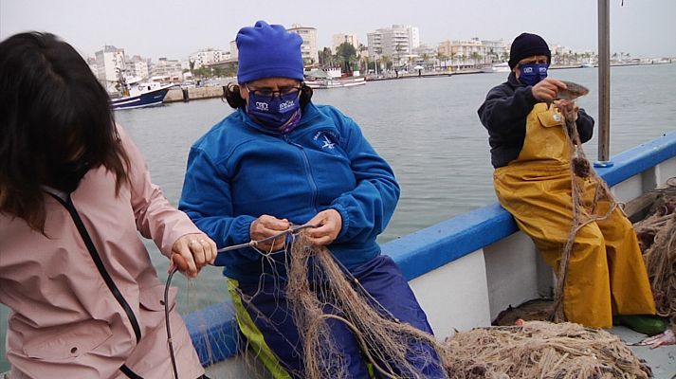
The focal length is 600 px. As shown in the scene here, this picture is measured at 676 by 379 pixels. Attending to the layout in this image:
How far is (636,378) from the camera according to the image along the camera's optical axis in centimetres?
225

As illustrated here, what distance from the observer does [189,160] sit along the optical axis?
202cm

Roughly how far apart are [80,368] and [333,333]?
0.77 m

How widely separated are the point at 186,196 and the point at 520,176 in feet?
6.00

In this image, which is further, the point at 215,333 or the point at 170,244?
the point at 215,333

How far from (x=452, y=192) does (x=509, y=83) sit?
726cm

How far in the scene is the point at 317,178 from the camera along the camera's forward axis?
2027mm

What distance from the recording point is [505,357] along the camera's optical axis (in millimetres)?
2293

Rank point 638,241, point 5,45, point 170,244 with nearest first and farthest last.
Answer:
point 5,45 < point 170,244 < point 638,241

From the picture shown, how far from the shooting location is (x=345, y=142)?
85.4 inches

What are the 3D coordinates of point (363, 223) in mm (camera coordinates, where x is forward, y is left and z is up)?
(1958, -84, -111)

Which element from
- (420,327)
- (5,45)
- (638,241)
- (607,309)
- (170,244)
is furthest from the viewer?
(638,241)

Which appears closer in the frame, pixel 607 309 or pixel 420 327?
pixel 420 327

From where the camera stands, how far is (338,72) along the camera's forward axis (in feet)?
229

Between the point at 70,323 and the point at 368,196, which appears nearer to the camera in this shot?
the point at 70,323

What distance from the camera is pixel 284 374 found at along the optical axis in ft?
6.57

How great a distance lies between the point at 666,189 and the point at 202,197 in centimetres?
336

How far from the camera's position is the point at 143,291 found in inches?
63.8

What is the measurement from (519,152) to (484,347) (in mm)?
1148

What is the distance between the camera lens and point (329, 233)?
1857 mm

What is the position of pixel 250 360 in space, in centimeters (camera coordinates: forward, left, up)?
(211, 31, -61)

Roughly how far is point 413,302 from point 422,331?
13cm

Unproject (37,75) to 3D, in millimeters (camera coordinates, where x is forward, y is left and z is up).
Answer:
(1273, 643, 244)
